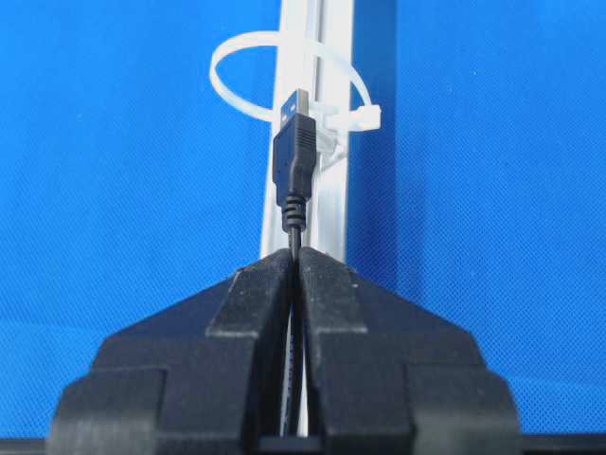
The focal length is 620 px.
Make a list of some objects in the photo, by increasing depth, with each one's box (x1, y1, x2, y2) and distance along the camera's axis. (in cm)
white cable tie: [209, 31, 381, 131]; 21.6 cm
white plastic rail: [260, 0, 354, 261]; 24.8 cm

